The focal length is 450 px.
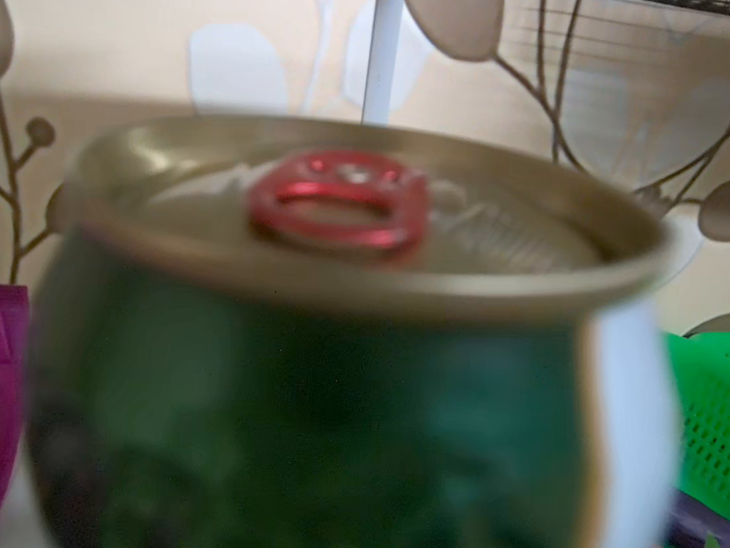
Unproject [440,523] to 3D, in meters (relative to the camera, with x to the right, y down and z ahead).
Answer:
(0.012, 0.040, 0.079)

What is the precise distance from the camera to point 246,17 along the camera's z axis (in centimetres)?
27.4

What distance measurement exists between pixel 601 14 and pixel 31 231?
0.424 metres

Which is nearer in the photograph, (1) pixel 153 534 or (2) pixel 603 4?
(1) pixel 153 534

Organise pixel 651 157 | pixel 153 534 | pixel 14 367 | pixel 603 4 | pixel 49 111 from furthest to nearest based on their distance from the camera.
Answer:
pixel 651 157 → pixel 603 4 → pixel 49 111 → pixel 14 367 → pixel 153 534

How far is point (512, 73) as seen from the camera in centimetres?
33.8

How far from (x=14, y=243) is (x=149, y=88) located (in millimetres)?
145

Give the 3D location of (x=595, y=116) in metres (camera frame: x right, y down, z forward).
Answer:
(0.170, -0.112, 0.371)

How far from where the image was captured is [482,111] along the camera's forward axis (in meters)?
0.344

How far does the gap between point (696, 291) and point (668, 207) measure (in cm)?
9.9

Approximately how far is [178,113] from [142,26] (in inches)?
2.02

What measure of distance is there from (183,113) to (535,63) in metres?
0.250

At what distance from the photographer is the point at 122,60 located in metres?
0.263

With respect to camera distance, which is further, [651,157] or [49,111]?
[651,157]

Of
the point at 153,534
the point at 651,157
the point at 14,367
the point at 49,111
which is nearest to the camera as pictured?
the point at 153,534

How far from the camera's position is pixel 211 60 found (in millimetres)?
278

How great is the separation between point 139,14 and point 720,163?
0.464 meters

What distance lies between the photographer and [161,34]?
264 millimetres

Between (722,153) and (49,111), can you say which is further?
(722,153)

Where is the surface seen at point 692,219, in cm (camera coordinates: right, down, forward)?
(27.9, -4.4, 43.8)

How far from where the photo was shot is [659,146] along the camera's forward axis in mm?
398

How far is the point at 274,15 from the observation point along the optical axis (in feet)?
0.914

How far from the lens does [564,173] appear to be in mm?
383
